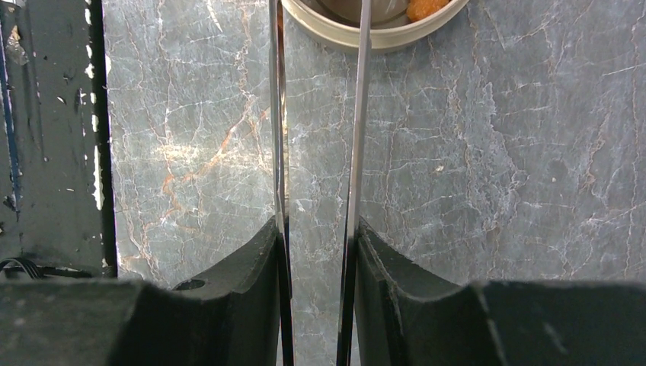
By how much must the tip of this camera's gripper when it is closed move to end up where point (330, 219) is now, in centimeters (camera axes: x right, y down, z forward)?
(0.8, 0.8, 7.9)

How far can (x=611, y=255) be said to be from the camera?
0.222 meters

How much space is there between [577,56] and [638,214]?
0.369 feet

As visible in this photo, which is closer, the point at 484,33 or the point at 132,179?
the point at 484,33

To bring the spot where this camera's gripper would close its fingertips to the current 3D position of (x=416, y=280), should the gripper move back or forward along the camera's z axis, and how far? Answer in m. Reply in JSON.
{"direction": "back", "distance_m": 0.073}

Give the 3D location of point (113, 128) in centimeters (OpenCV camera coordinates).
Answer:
(-14.2, -3.8, 22.3)

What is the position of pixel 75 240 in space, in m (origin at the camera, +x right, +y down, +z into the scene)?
(-0.183, 0.042, 0.243)

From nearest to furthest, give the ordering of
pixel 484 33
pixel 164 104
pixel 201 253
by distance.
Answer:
pixel 484 33 → pixel 164 104 → pixel 201 253

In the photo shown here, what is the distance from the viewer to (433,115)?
0.685ft

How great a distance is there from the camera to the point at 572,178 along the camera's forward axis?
212 millimetres

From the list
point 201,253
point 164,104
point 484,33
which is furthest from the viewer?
point 201,253

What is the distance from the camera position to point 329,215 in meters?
0.227

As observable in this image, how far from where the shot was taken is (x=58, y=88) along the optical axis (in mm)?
219

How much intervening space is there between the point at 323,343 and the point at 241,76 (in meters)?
0.201

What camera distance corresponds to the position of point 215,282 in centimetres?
7.5

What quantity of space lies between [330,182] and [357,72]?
0.237ft

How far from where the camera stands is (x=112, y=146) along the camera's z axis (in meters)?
0.226

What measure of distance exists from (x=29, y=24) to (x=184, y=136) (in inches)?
4.69

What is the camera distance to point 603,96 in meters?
0.200

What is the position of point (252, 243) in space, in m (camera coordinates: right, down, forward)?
(-0.023, 0.020, 0.109)

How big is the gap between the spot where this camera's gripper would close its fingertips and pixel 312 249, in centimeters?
8.9

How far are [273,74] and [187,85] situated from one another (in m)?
0.057

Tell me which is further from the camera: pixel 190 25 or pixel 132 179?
pixel 132 179

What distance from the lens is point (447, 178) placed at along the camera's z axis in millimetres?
217

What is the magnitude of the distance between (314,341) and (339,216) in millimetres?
103

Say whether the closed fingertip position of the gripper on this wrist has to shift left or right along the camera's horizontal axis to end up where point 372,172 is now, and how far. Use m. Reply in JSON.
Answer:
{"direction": "right", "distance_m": 0.035}
